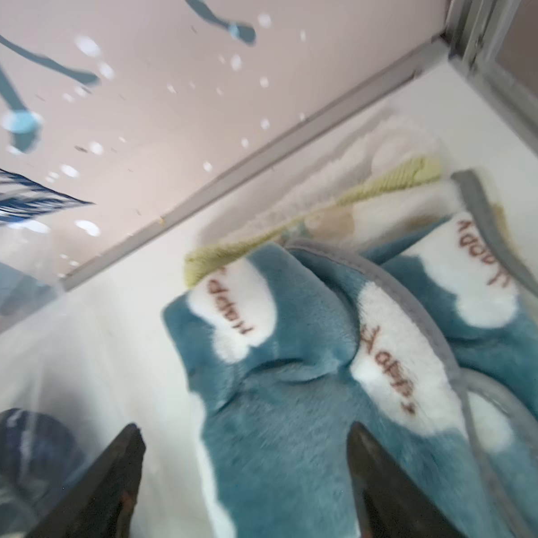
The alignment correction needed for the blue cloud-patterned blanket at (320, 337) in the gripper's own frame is 44 millimeters to the right and 21 millimeters down.
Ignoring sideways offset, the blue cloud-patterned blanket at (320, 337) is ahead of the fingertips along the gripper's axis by 73 millimeters.
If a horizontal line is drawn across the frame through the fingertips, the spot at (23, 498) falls below it.
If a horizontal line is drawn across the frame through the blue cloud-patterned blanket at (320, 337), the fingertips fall below it.
